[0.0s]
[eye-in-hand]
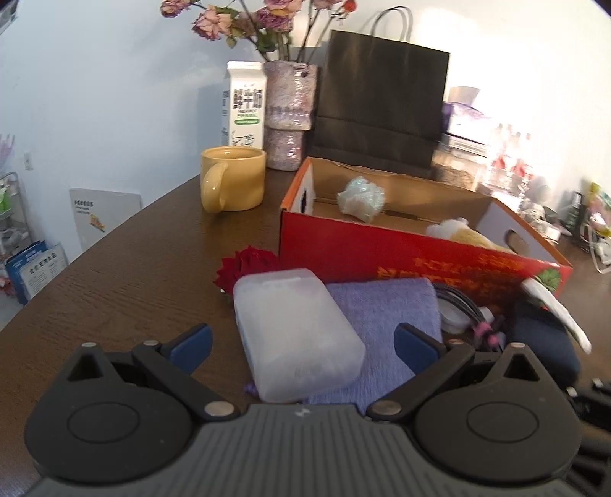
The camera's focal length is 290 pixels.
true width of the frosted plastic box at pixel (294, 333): 6.3 cm.
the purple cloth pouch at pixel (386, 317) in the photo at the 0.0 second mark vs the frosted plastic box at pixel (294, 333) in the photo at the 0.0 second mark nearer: The frosted plastic box.
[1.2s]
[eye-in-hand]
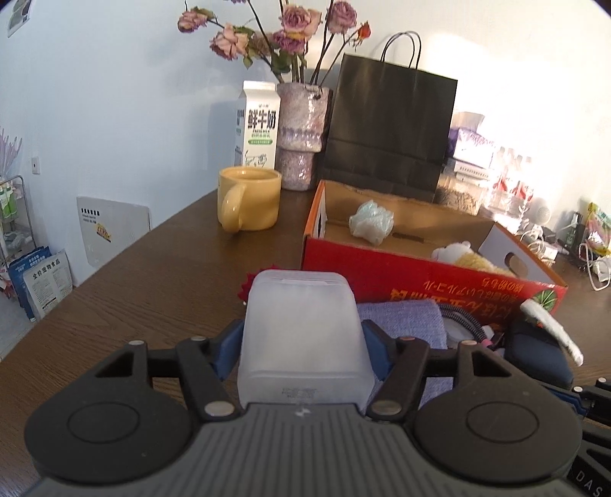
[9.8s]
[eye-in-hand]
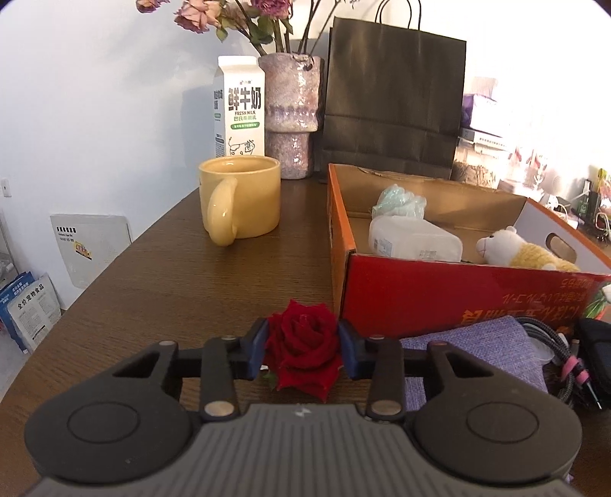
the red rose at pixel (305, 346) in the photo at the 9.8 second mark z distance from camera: 13.6 cm.
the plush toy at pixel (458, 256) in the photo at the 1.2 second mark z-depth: 32.1 cm.
